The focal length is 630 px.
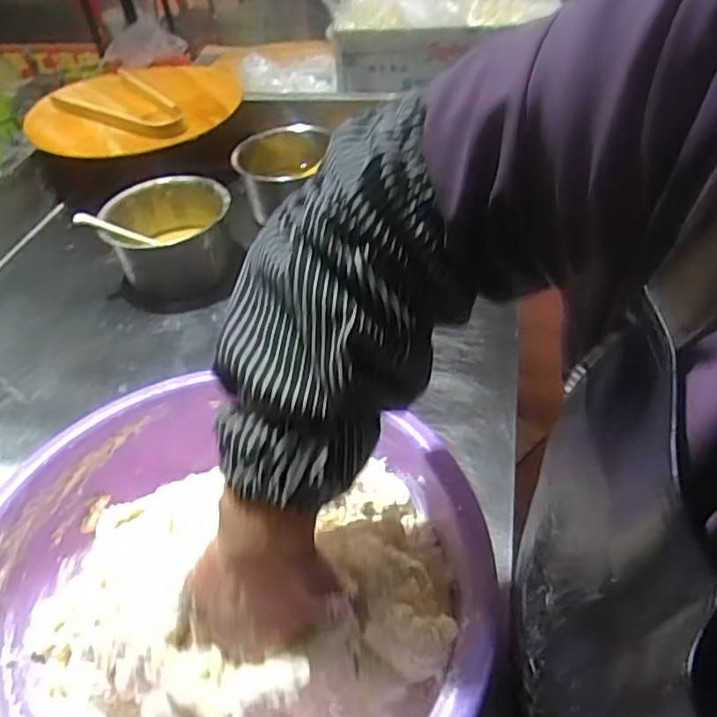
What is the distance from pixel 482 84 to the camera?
27.3 centimetres

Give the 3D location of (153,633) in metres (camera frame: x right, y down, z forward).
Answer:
(-0.139, 0.187, 0.426)

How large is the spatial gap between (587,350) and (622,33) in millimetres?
135

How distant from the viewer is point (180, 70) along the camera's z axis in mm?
1176

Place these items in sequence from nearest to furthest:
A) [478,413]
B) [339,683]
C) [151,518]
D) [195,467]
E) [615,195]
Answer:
[615,195] < [339,683] < [151,518] < [195,467] < [478,413]

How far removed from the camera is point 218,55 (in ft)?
5.330

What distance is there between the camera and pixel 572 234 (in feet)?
0.888

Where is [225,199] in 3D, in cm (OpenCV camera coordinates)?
(-17.9, -21.4, 84.4)

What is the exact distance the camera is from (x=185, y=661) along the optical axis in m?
0.375

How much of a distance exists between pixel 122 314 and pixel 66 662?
18.96 inches

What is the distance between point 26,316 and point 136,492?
1.421ft

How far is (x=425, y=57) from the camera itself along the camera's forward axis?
3.248ft

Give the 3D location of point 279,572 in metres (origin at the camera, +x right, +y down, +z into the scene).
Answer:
(-0.042, 0.114, 0.334)

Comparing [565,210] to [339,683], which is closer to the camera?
[565,210]

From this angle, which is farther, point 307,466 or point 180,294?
point 180,294

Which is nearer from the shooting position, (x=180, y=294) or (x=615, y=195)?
(x=615, y=195)

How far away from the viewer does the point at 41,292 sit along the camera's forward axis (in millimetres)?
896

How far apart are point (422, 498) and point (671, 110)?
0.341 meters

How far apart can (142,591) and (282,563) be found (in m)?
0.159

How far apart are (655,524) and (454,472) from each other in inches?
9.17

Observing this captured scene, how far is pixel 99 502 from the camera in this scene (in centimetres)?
53.7

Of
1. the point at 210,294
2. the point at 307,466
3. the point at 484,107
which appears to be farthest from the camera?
the point at 210,294

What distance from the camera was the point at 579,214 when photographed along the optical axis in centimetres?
26.1
